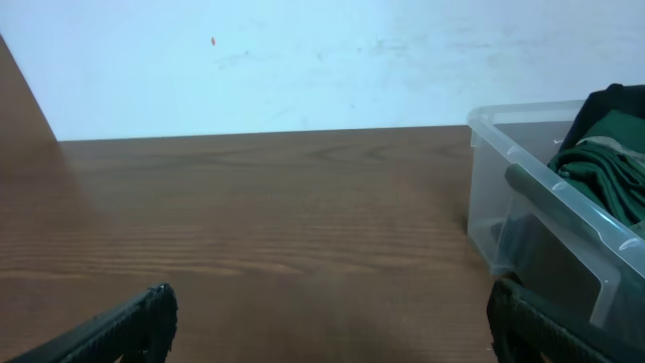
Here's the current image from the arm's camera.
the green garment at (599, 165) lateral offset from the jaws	right 16 centimeters
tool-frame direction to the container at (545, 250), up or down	down
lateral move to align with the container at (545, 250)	right 17 centimeters
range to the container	24 centimeters
